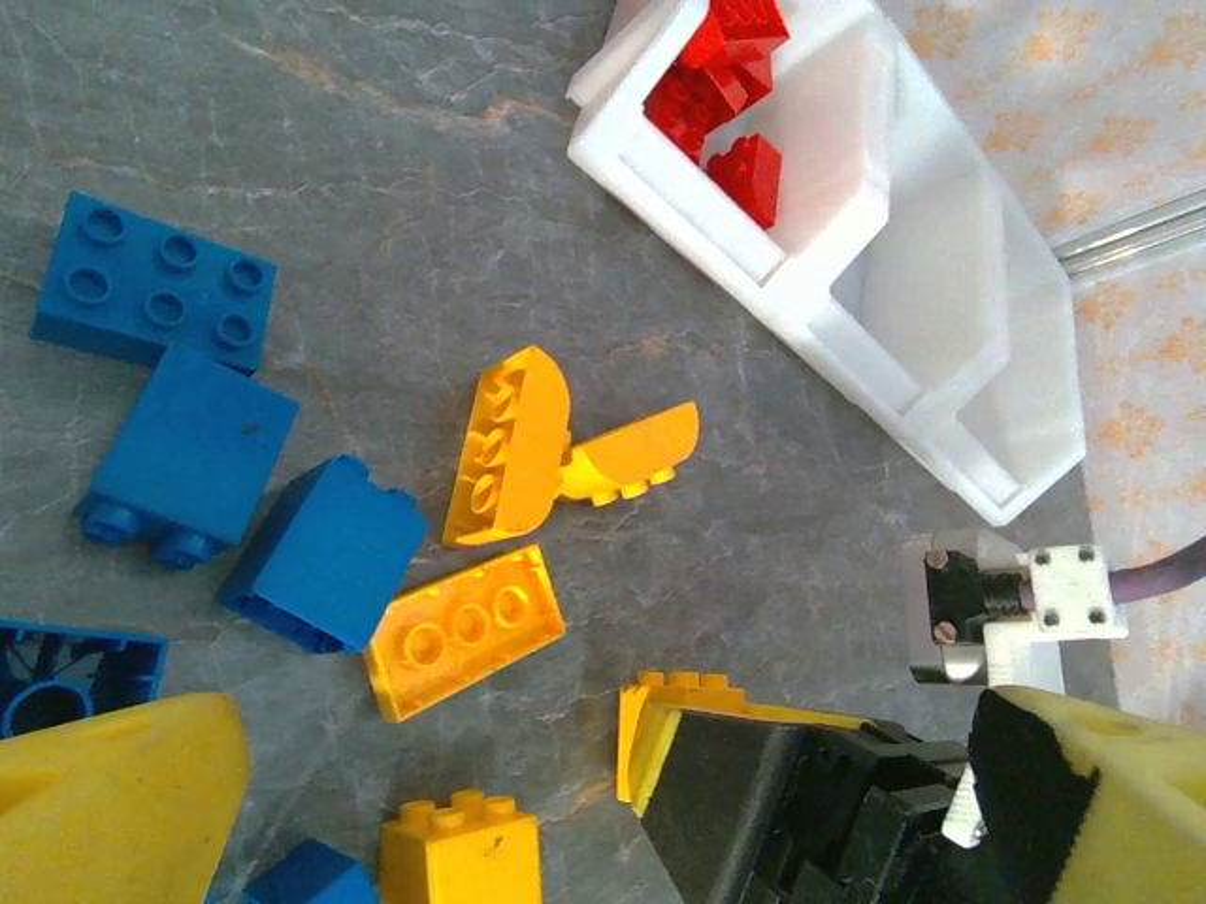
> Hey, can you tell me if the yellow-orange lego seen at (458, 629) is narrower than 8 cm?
Yep
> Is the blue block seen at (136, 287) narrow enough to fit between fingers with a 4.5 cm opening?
Yep
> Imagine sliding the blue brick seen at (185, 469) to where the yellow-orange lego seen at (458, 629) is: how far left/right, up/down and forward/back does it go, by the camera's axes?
5.0 cm to the right, 5.0 cm down and 6.1 cm forward
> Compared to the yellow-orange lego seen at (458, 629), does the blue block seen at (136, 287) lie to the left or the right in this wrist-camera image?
Left
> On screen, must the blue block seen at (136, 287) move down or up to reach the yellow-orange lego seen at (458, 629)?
Down
